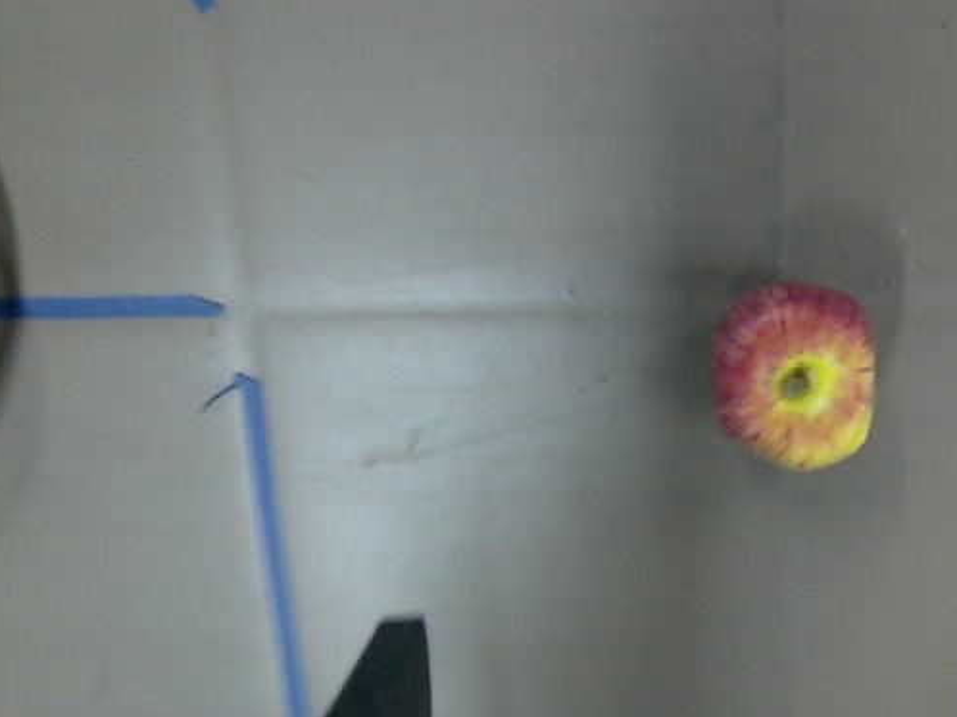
How much jaw opening does the apple at pixel x=792, y=343 require? (Unit: centimeters) Roughly is fine. Just the number.
5

What's the camera's distance to the apple at pixel x=792, y=343? (Unit: centimeters) Roughly is fine. Just the number.
31

